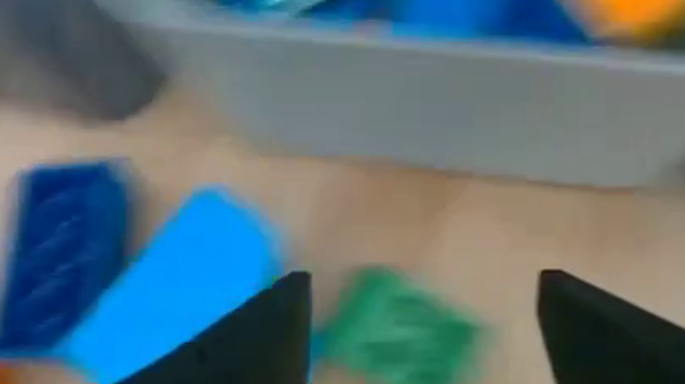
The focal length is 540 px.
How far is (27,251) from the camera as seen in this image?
0.18 meters

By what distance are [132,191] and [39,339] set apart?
61 millimetres

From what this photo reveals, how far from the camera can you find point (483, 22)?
0.491 ft

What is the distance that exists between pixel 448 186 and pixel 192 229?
0.301 ft

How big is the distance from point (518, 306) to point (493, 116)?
68 millimetres

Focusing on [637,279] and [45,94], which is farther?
[45,94]

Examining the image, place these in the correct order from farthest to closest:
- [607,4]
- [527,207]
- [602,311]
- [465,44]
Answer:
[527,207]
[607,4]
[465,44]
[602,311]

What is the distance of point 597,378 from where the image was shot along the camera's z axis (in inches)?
3.16

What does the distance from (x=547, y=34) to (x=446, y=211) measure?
0.07 m

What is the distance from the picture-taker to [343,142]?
0.19 m

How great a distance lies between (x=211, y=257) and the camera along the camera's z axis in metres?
0.17

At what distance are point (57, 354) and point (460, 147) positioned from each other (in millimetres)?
142

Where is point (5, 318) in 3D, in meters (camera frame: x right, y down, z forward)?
(-0.106, 0.040, 0.174)

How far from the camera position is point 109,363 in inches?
6.10

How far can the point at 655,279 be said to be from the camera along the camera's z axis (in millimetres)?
180

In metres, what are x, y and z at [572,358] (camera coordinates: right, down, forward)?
(0.038, 0.028, 0.088)

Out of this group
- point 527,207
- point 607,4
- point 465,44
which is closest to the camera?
point 465,44

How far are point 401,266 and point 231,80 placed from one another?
0.277ft

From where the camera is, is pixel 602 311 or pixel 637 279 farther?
pixel 637 279

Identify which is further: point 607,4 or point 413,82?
point 607,4

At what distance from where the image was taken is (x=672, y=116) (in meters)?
0.14

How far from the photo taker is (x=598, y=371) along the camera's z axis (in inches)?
3.14

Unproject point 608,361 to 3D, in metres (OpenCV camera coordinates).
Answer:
(0.039, 0.025, 0.077)
